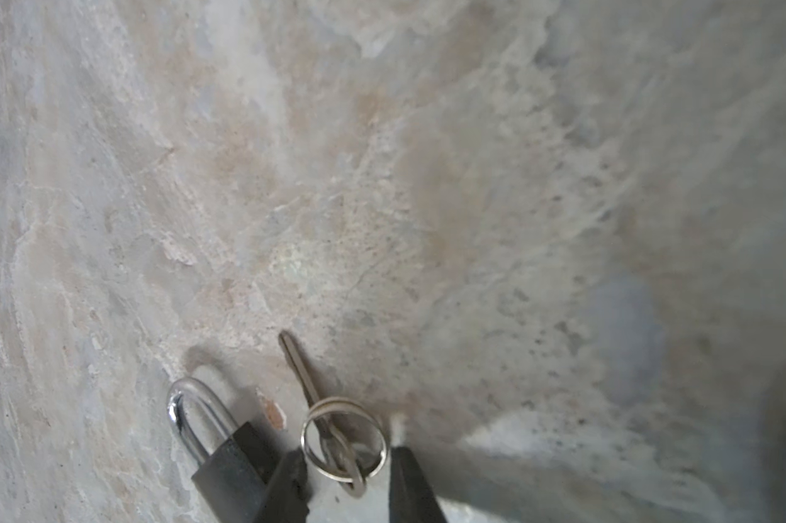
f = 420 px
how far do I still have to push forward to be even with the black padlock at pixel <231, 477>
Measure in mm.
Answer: 13 mm
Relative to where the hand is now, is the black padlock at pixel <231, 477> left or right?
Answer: Left
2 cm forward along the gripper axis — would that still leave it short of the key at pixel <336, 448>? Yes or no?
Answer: No
